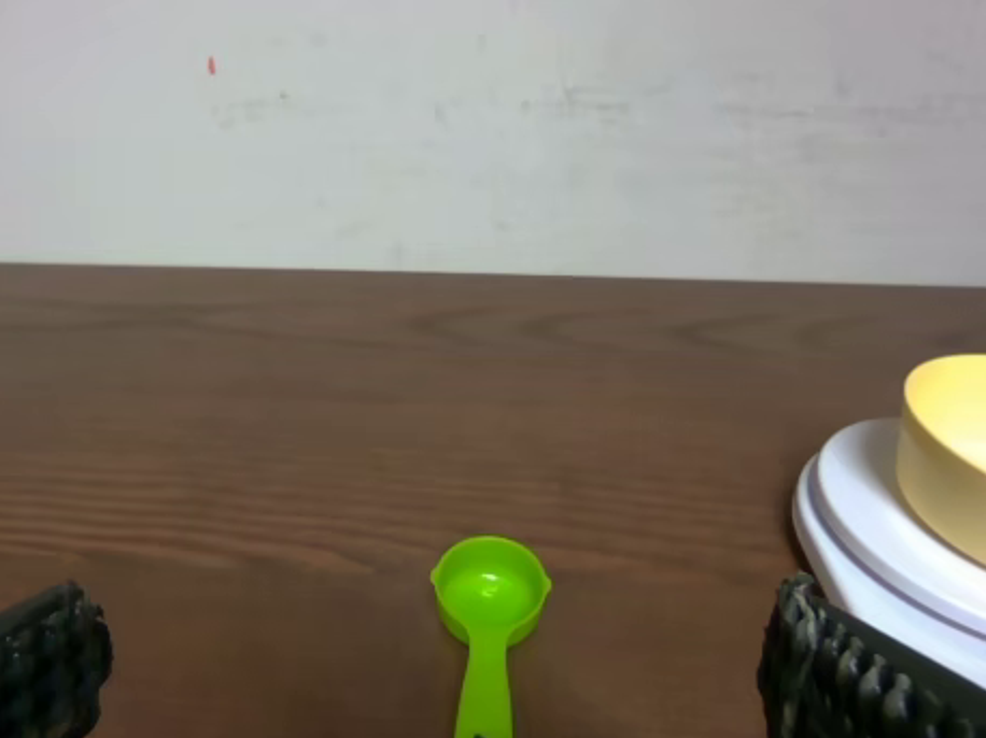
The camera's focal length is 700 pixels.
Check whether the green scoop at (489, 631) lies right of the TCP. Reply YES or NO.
YES
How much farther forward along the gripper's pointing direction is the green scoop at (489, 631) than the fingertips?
around 135 mm
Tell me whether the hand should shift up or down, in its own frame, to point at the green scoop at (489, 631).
down
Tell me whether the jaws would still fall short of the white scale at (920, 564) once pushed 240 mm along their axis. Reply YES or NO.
NO
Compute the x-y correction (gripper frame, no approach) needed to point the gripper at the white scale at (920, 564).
194 mm to the right and 115 mm down
